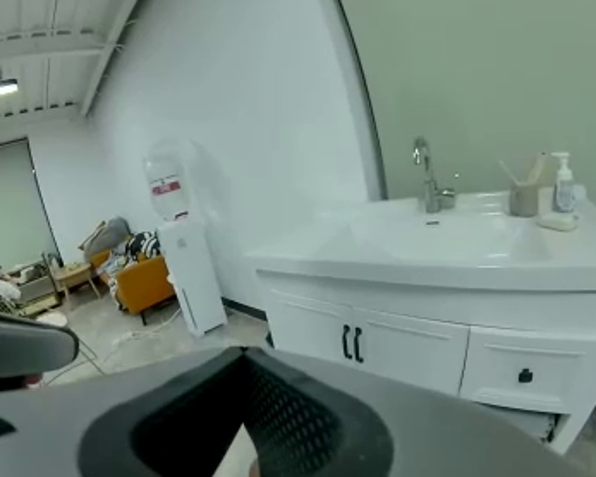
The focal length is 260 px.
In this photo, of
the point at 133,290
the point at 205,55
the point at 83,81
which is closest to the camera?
the point at 205,55

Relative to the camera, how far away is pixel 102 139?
2898 millimetres

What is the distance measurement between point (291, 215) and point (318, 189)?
22.8 cm

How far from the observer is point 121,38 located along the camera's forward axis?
1.770m

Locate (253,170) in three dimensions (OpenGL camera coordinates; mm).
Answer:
(-242, 378, -1390)

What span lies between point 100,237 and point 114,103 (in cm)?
179.0

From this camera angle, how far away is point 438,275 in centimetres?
50.4

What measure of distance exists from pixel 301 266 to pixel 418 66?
89.4 cm

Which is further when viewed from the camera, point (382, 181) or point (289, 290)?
point (382, 181)

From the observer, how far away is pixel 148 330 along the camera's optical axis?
1871mm

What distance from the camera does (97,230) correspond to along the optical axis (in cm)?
290.9

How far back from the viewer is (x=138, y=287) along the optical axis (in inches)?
75.97

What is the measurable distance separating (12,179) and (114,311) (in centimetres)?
271.9

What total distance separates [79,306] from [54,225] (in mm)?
1403

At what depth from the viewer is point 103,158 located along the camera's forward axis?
3.131 metres

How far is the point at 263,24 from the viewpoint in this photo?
3.280ft

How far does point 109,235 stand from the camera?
2955 mm

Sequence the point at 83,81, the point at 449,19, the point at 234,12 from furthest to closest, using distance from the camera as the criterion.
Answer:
the point at 83,81, the point at 234,12, the point at 449,19

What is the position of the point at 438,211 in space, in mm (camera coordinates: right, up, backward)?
(488, 87, -864)

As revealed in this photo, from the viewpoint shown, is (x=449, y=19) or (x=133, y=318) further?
(x=133, y=318)

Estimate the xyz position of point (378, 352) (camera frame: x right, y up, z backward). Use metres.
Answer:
(0.225, -0.308, -0.680)

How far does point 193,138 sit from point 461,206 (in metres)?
1.601

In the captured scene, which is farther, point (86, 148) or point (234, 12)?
point (86, 148)
